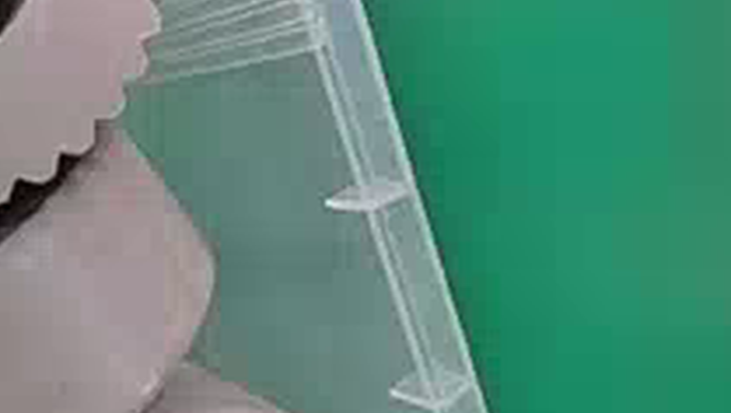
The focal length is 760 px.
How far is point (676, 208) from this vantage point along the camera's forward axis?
18.56 inches

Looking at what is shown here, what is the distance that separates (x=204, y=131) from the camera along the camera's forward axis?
19.7 centimetres

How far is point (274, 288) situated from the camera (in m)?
0.203

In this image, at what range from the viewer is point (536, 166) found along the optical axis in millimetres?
398

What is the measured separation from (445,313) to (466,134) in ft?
0.686

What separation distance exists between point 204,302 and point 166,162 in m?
0.055

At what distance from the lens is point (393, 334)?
6.75 inches

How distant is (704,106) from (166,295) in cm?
41.1

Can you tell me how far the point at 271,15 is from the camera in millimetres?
155

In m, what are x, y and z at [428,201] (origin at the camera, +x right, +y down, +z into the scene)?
(0.028, -0.003, 0.357)

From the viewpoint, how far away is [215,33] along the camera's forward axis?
0.173 metres

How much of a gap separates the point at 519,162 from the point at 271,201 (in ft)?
0.749

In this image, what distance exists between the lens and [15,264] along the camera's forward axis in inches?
5.86

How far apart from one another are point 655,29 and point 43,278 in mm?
400

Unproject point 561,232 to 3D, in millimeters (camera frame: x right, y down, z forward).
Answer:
(102, 13, 411)

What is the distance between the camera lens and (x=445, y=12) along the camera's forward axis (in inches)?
14.02

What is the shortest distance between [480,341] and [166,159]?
0.696 feet

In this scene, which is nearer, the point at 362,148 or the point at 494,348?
the point at 362,148

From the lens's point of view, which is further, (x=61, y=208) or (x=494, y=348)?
(x=494, y=348)

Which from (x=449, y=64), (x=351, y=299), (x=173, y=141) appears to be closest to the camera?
(x=351, y=299)

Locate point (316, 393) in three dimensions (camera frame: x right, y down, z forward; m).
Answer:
(-0.014, 0.050, 0.209)

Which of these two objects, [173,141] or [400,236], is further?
[173,141]

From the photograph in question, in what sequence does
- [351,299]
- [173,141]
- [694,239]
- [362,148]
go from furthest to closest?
1. [694,239]
2. [173,141]
3. [351,299]
4. [362,148]
